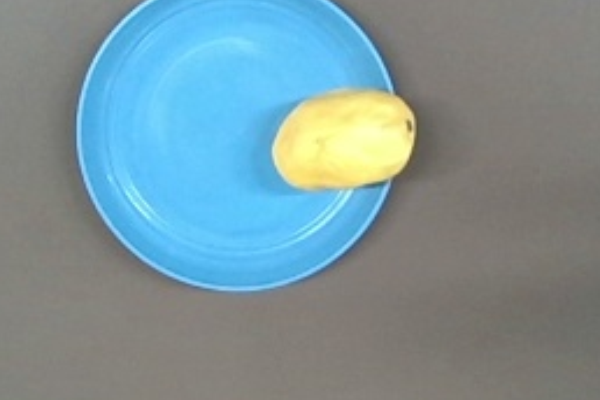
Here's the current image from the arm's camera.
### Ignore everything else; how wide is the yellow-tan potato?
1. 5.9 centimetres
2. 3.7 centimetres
1. 5.9 centimetres

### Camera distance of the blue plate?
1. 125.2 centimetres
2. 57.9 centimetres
2. 57.9 centimetres

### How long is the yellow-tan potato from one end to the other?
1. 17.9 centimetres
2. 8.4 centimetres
2. 8.4 centimetres

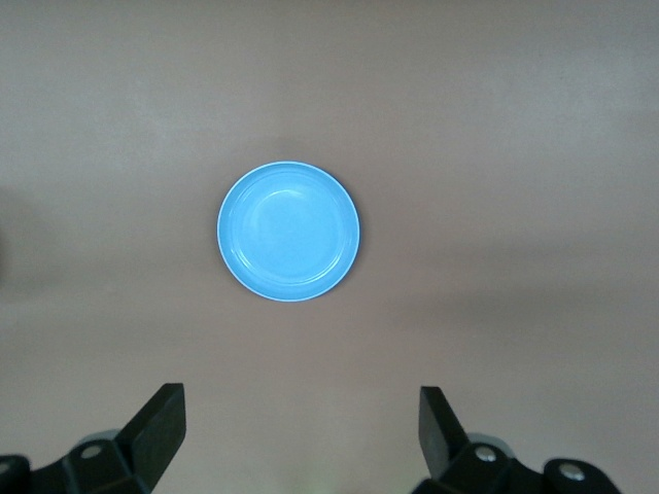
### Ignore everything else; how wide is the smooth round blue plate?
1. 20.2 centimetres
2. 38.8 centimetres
1. 20.2 centimetres

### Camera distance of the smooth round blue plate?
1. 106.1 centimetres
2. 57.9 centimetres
2. 57.9 centimetres

